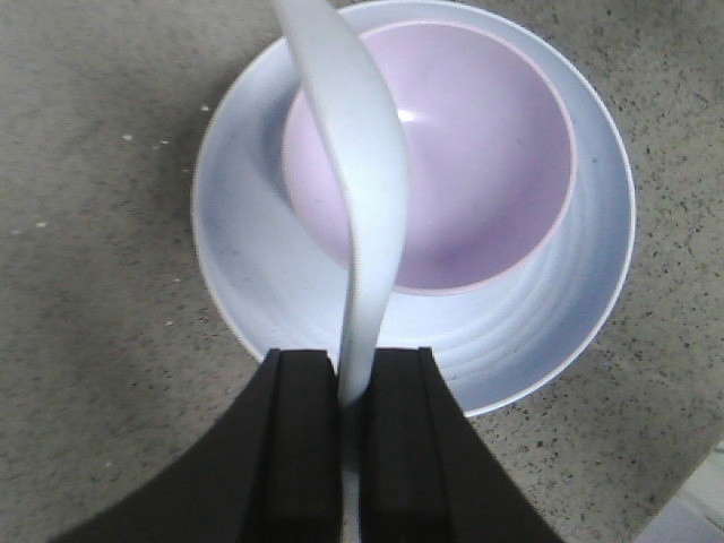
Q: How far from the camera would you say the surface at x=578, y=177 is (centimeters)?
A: Approximately 30.6 centimeters
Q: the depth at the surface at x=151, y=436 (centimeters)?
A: Approximately 29.2 centimeters
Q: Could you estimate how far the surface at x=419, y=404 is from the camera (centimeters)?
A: Approximately 9.1 centimeters
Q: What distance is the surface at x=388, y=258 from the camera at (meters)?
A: Approximately 0.104 meters
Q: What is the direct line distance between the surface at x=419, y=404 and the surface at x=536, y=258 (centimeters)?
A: Approximately 22.9 centimeters
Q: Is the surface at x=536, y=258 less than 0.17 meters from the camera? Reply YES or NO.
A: NO
